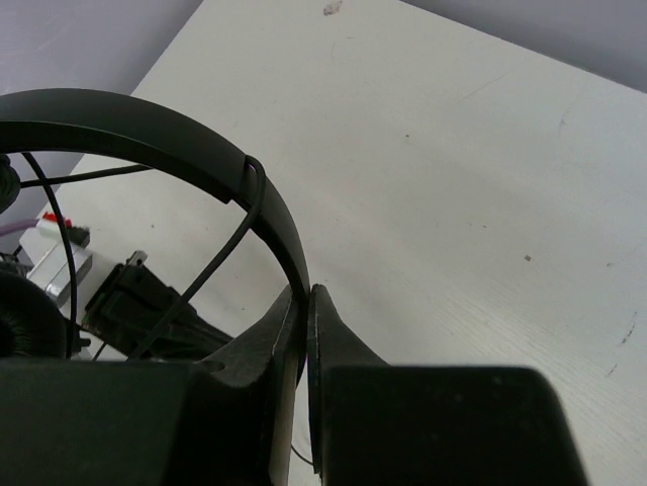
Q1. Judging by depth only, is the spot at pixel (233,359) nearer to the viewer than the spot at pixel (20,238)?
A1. Yes.

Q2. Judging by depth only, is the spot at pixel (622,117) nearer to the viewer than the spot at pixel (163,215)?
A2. Yes.

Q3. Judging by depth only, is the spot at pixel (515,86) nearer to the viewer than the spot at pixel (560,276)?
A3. No.

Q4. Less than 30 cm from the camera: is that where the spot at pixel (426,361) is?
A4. No.

